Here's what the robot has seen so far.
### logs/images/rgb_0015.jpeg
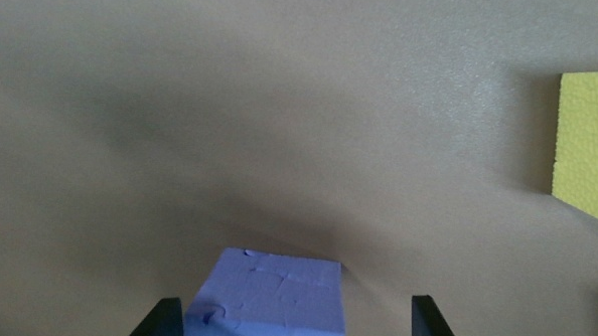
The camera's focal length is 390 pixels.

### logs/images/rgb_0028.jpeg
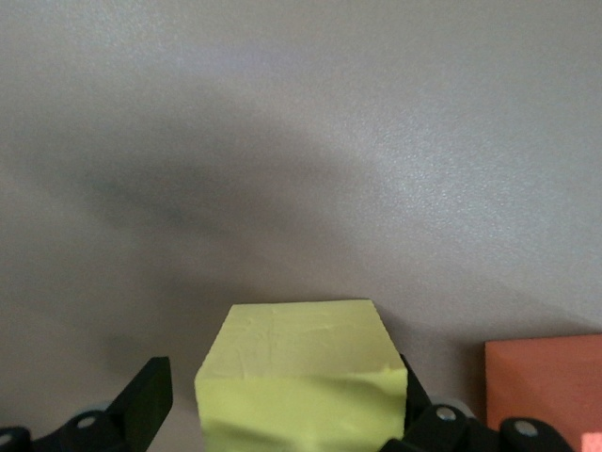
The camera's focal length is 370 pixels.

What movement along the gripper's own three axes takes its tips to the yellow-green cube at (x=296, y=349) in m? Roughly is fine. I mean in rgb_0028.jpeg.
right: 0.01 metres; up: 0.02 metres; back: 0.04 metres

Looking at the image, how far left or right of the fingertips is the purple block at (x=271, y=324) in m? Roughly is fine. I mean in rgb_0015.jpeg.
left: 0.01 metres

